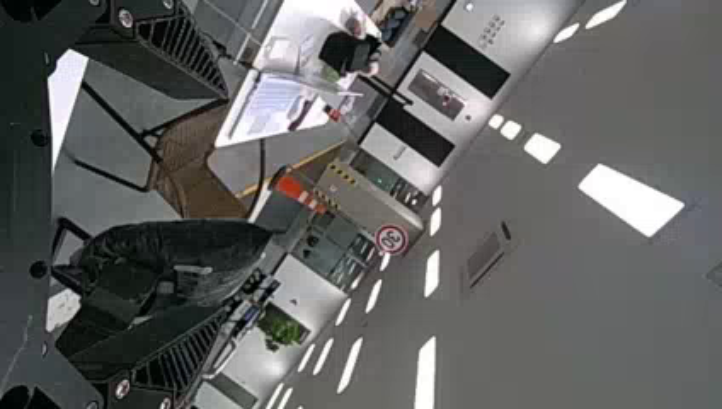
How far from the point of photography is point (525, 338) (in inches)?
104.75

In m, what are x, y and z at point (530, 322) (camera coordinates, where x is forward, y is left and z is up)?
(2.719, -1.250, -0.893)

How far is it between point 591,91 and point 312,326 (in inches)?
349.15

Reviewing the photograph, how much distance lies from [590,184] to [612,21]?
12.960 ft

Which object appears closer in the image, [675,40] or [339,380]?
[675,40]

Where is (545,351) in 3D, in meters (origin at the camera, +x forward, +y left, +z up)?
(2.395, -1.203, -0.978)

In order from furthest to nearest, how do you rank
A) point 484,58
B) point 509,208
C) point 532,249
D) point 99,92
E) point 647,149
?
1. point 484,58
2. point 509,208
3. point 532,249
4. point 647,149
5. point 99,92

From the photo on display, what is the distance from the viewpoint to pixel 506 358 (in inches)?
106.21

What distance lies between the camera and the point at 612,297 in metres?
2.18

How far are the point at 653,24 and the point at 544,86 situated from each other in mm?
2494

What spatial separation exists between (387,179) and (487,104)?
10.253ft

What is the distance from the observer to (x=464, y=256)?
481.9cm

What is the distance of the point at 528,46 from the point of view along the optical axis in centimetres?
864.9

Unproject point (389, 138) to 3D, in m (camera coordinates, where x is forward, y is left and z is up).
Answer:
(9.592, -0.707, 1.660)

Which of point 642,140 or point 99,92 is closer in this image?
point 99,92

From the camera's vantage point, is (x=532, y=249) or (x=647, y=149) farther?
(x=532, y=249)

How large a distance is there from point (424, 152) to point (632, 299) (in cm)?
772.0

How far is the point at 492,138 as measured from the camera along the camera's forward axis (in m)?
7.60

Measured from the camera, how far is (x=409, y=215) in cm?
823.4

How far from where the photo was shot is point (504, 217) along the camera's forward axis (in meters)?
4.42

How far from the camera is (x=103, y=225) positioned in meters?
2.28

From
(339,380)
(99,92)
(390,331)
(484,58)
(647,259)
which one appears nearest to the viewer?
(99,92)

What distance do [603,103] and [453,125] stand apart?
536.3 cm
